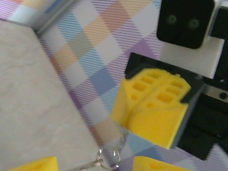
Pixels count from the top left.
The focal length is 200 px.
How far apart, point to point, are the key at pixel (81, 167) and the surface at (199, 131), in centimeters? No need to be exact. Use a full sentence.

The key at pixel (81, 167) and the surface at (199, 131) sit about 48 cm from each other.

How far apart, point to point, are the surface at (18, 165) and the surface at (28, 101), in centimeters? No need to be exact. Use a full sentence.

The surface at (18, 165) and the surface at (28, 101) sit about 19 cm from each other.

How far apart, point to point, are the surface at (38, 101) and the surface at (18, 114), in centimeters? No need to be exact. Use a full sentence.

The surface at (38, 101) and the surface at (18, 114) sit about 10 cm from each other.

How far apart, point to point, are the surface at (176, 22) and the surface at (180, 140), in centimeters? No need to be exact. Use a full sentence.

The surface at (176, 22) and the surface at (180, 140) sit about 10 cm from each other.

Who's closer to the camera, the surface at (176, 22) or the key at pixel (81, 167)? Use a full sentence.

Of the surface at (176, 22) and the key at pixel (81, 167), the lower depth value goes to the surface at (176, 22).

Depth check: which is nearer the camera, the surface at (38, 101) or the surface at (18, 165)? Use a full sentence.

Between the surface at (18, 165) and the surface at (38, 101), the nearer to the camera turns out to be the surface at (18, 165).

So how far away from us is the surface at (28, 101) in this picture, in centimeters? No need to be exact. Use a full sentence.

From the viewpoint of this photo, the surface at (28, 101) is 55 cm away.

